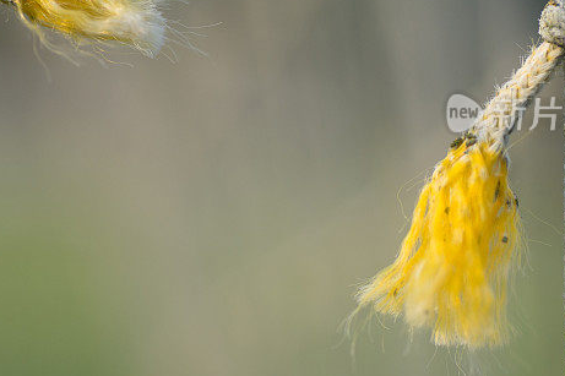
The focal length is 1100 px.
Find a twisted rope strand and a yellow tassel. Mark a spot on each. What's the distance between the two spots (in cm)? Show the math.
Twisted rope strand: at (516, 94), depth ≈ 15.1 cm
Yellow tassel: at (456, 251), depth ≈ 15.0 cm
Gap across the image ≈ 2.3 cm
Depth gap = 15.1 - 15.0 = 0.1 cm
Distance = √(gap across the image² + depth gap²) = √(2.3² + 0.1²) = 2.3 cm
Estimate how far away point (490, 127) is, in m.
0.150
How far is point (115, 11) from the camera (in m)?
0.158
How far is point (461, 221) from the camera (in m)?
0.148
